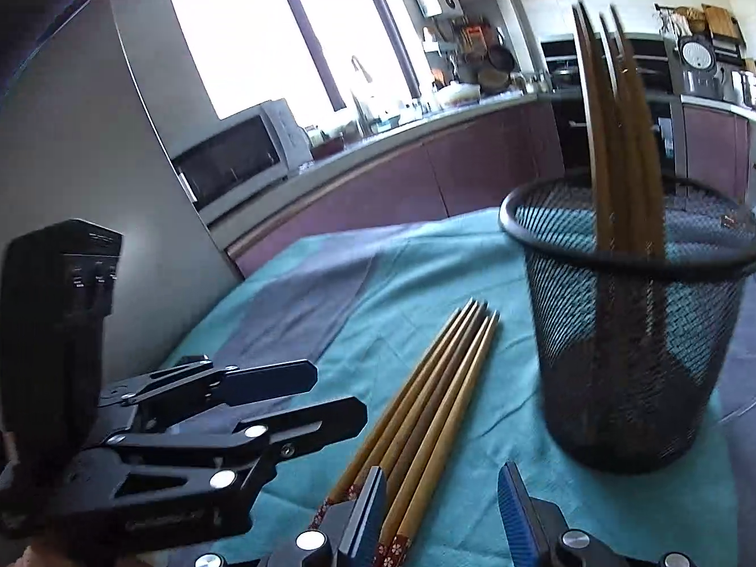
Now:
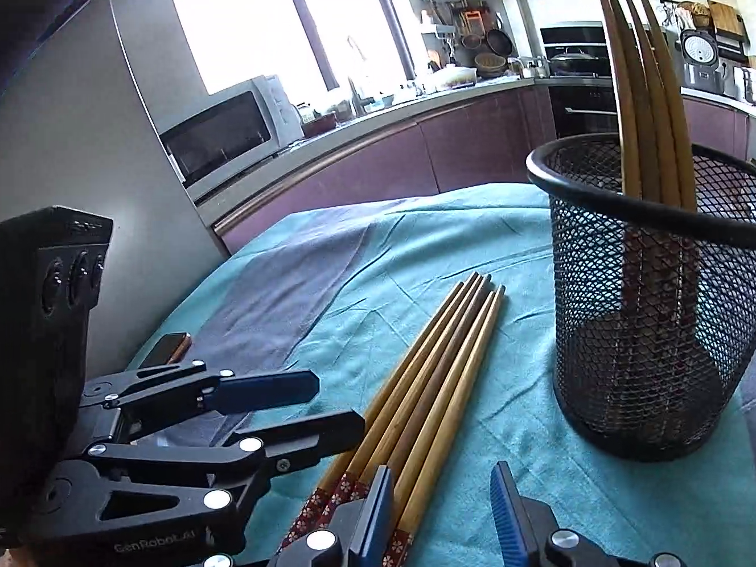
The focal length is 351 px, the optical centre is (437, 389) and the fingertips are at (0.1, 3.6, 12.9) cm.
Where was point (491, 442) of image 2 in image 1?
[482, 458]
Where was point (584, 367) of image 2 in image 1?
[563, 391]
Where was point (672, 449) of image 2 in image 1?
[647, 462]
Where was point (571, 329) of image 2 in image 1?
[549, 359]
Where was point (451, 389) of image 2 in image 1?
[448, 408]
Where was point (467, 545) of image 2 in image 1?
[457, 548]
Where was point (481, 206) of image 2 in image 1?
[479, 233]
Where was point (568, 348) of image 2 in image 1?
[548, 375]
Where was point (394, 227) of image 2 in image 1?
[399, 256]
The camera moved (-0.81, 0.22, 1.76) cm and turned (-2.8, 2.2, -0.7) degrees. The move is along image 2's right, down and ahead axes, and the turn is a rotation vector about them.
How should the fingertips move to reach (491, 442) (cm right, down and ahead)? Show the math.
Same point in image 1: (482, 458)
Lens distortion: small
Without the rotation = (482, 458) rotated by (2.8, -2.2, 0.7) degrees = (467, 441)
Shift in x = 467 − 491 = -24 px
Pixels from centre = 467 − 437 = 30 px
Depth = (focal length × move right − pixels from centre × move ahead) ÷ shift = (351 × (-0.81) − 30 × 1.76) ÷ (-24) = (-284.31 − 52.8) ÷ (-24) = -337.11 ÷ (-24) = 14.0 cm
Right of the camera = (x − centre x) × depth ÷ focal length = (491 − 437) × 14.0 ÷ 351 = 2.2 cm
Down from the camera = (y − centre y) × depth ÷ focal length = (442 − 389) × 14.0 ÷ 351 = 2.1 cm
Offset = (right, down, depth) − fingertips = (2.2, 2.1, 14.0) − (0.1, 3.6, 12.9) = (2.1, -1.5, 1.1) cm
Between the fingers? maybe
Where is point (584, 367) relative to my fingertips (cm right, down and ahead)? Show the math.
Same point in image 1: (563, 391)
Lens distortion: too large to triangulate
Depth by eye ≈ 11.6 cm
Right of the camera ≈ 5.2 cm
Down from the camera ≈ -0.8 cm
Offset = (right, down, depth) − fingertips = (5.2, -0.8, 11.6) − (0.1, 3.6, 12.9) = (5.1, -4.4, -1.3) cm
Between the fingers? no
